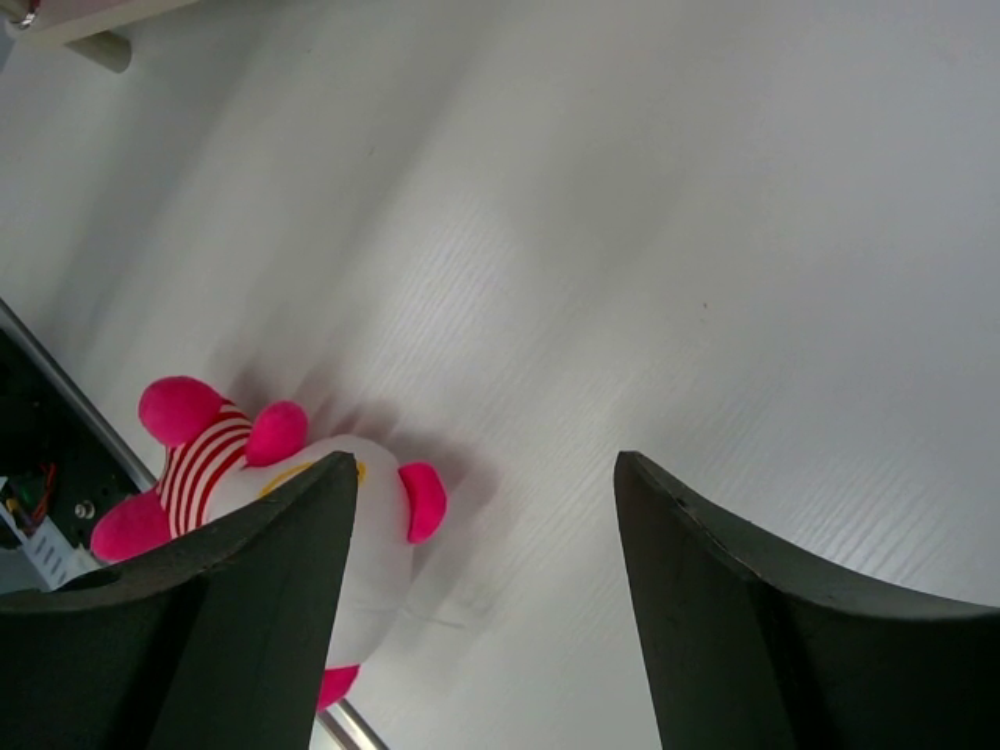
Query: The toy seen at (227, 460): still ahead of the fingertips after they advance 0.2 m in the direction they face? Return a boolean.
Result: false
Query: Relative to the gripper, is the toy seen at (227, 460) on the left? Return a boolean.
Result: true
